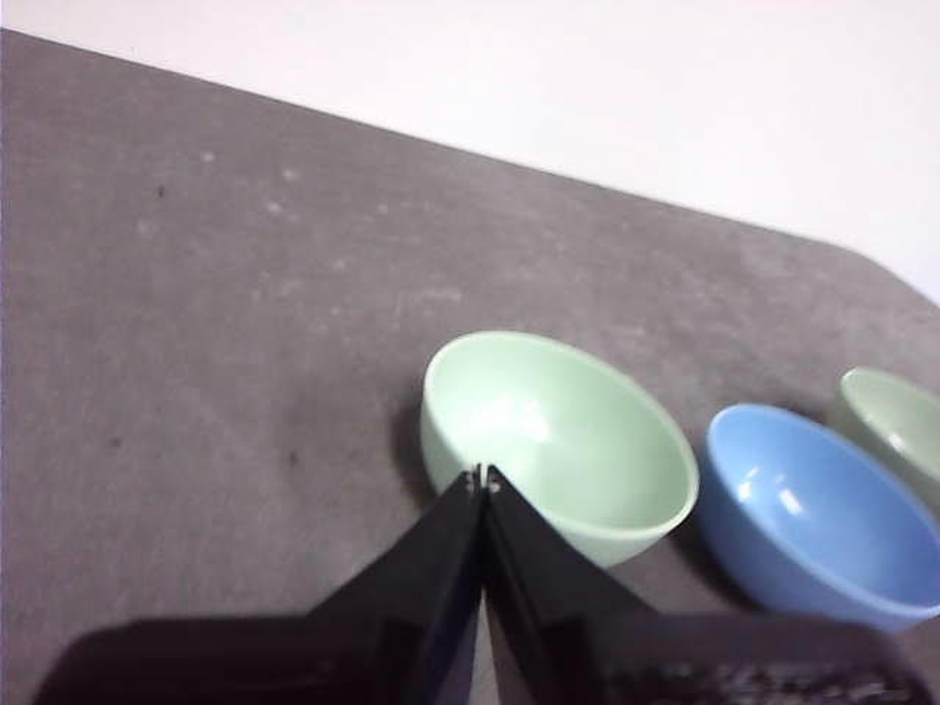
What's the spacing between the jaw tips and the blue bowl near [808, 522]?
Options: 167mm | 347mm
347mm

